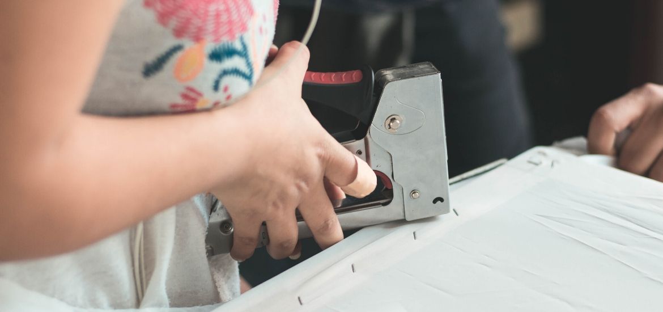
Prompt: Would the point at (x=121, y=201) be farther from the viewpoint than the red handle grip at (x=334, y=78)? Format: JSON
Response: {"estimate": false}

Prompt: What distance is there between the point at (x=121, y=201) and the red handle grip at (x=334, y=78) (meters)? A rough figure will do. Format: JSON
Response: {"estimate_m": 0.19}

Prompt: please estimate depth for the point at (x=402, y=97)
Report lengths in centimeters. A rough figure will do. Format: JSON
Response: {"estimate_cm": 64}

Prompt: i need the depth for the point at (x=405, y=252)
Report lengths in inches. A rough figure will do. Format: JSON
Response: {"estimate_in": 26}

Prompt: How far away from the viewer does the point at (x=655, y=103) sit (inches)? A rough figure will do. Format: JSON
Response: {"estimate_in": 30}

